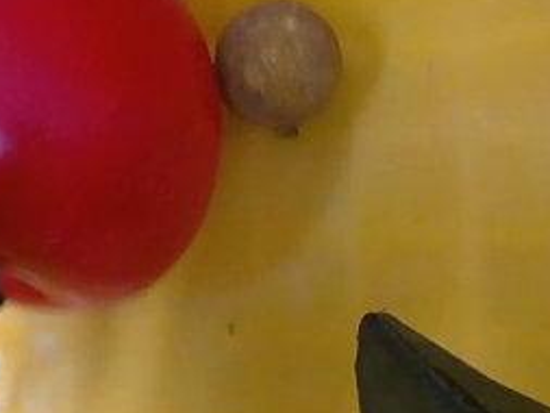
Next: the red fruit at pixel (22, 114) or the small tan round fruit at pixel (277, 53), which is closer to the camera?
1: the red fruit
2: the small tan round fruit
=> 1
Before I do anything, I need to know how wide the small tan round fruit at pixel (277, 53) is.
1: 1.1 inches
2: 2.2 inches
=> 1
